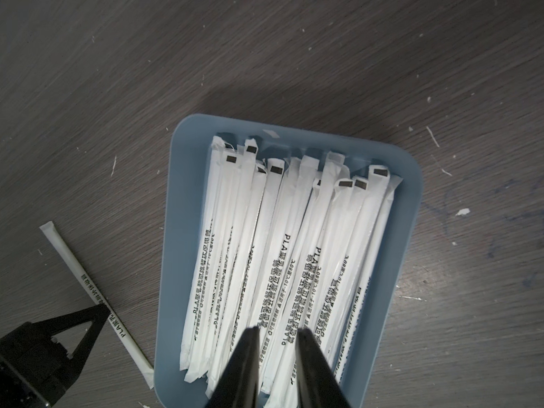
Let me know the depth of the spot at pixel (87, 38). 0.262 m
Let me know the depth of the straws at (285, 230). 0.202 m
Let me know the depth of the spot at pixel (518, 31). 0.138 m
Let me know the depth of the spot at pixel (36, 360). 0.207 m
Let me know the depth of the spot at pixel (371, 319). 0.178 m
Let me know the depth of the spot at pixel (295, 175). 0.190 m
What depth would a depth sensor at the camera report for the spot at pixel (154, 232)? 0.270 m
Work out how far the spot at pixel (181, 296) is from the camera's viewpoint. 0.229 m
